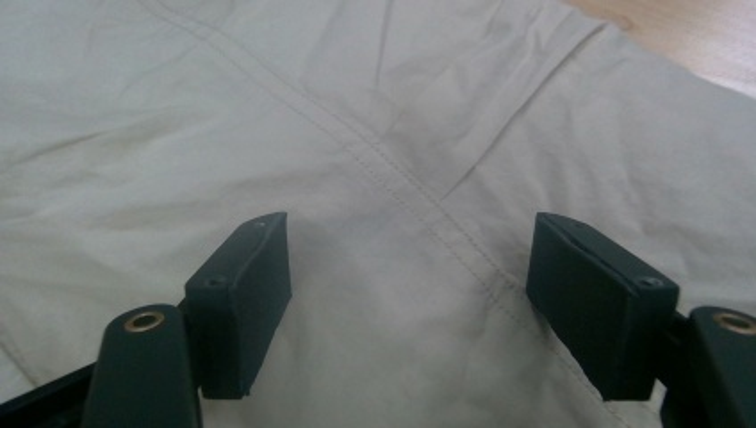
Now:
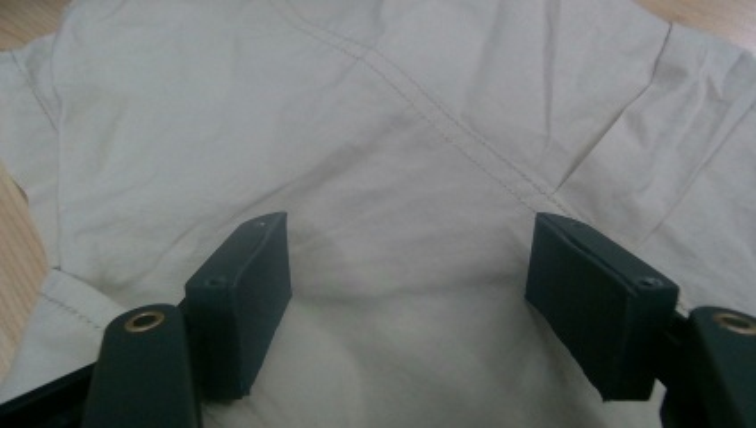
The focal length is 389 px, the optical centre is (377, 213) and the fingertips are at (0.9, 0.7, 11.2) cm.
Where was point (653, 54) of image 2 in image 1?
[489, 14]
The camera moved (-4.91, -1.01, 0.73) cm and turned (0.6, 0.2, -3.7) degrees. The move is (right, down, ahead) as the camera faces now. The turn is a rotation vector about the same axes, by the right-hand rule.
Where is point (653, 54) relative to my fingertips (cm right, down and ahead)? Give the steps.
In image 1: (489, 14)
Lens distortion: small
Corrected for the turn = (489, 14) rotated by (-0.6, -0.2, 3.7) degrees = (499, 27)
Parallax in x = 499 - 653 = -154 px
Pixels from centre = 499 - 377 = 122 px
Depth = (focal length · move right - pixels from centre · move ahead) / parallax = (389 · (-4.91) - 122 · 0.73) / (-154) = (-1909.99 - 89.06) / (-154) = -1999.05 / (-154) = 13.0 cm
Right of the camera = (x - centre x) · depth / focal length = (653 - 377) · 13.0 / 389 = 9.2 cm
Down from the camera = (y - centre y) · depth / focal length = (54 - 213) · 13.0 / 389 = -5.3 cm
From the fingertips = (right, down, depth) - fingertips = (9.2, -5.3, 13.0) - (0.9, 0.7, 11.2) = (8.3, -6.0, 1.8) cm
If I closed now, would that point be between the fingertips? no
